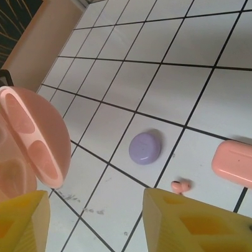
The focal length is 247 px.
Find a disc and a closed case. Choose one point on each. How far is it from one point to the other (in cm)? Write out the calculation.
Disc: at (145, 147), depth ≈ 35.6 cm
Closed case: at (244, 165), depth ≈ 25.7 cm
Difference across the image ≈ 8.3 cm
Depth difference = 35.6 - 25.7 = 9.9 cm
Straight-line distance = sqrt(difference across the image^2 + depth difference^2) = sqrt(8.3^2 + 9.9^2) = 12.9 cm
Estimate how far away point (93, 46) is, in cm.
63.7
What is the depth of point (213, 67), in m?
0.362
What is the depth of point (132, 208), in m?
0.347
